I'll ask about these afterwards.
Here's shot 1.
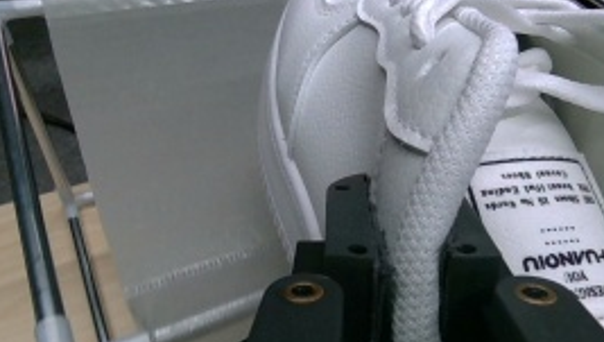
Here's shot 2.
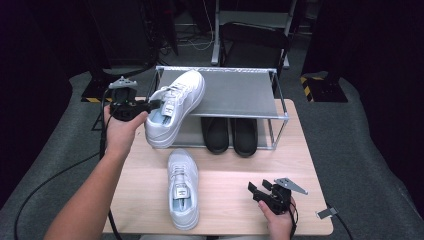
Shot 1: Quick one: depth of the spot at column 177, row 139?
26cm

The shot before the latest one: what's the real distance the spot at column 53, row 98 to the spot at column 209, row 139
144cm

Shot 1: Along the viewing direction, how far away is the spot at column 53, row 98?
152cm

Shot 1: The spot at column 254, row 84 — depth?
30cm

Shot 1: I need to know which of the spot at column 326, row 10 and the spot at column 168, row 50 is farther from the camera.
the spot at column 168, row 50

